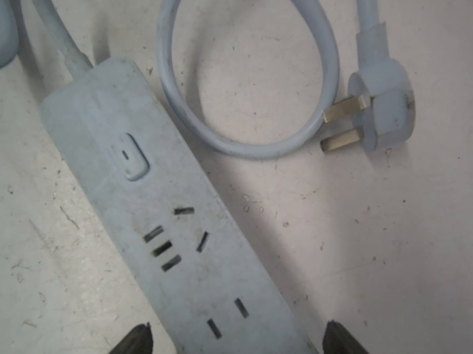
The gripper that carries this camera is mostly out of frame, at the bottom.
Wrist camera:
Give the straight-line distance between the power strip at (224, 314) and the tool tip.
Looks like 1.4 cm.
